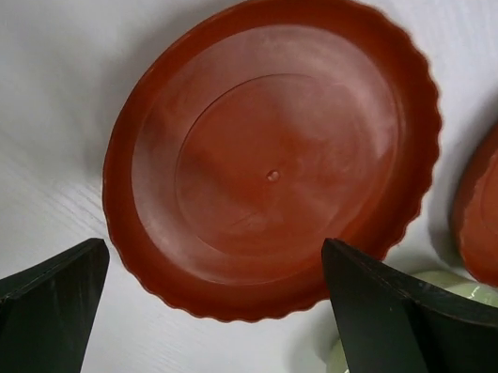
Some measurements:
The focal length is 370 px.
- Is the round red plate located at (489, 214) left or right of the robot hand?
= right
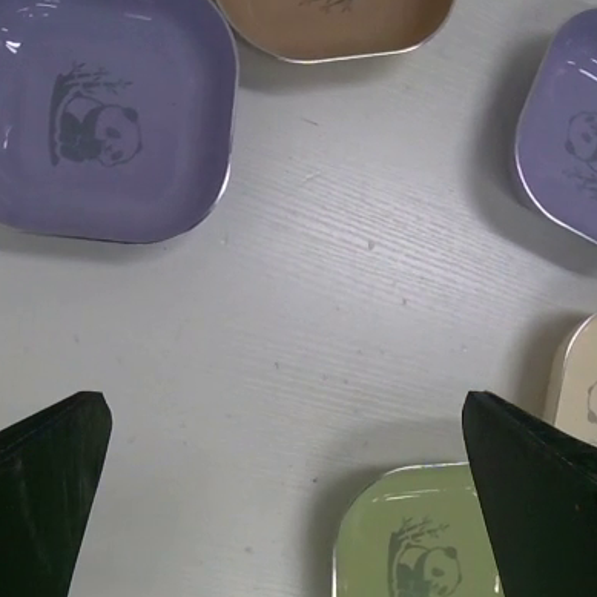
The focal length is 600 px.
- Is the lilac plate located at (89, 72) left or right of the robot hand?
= left
